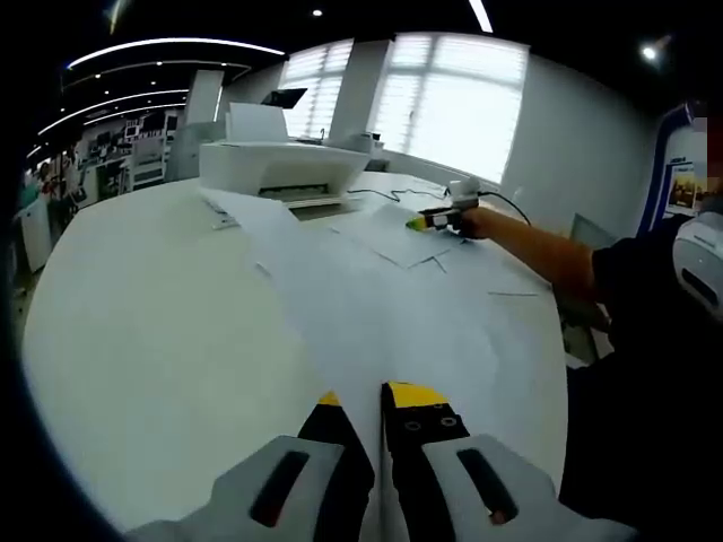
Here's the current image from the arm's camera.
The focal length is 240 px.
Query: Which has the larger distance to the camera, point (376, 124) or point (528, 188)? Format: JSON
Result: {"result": "point (376, 124)"}
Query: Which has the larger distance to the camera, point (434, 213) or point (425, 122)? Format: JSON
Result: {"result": "point (425, 122)"}
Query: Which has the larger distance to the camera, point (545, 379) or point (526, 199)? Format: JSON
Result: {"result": "point (526, 199)"}
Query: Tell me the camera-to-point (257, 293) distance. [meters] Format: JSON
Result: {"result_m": 0.24}
